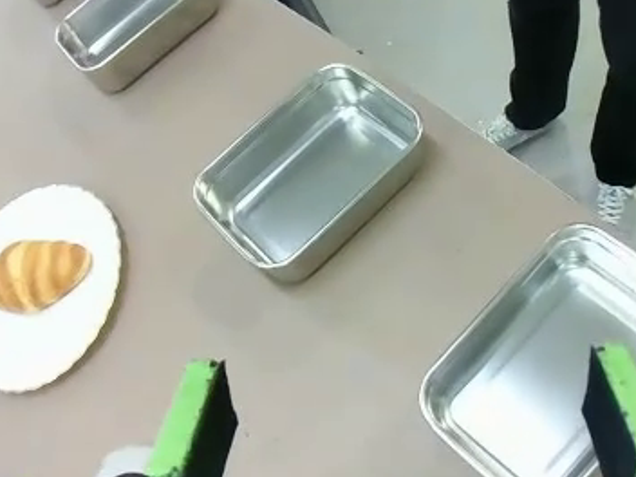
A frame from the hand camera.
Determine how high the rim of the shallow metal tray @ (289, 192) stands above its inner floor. 0.053 m
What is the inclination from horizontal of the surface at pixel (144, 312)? 0 deg
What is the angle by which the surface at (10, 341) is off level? 5 deg
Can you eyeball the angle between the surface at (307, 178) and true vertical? 89 deg
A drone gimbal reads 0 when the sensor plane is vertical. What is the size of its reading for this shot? 59 deg
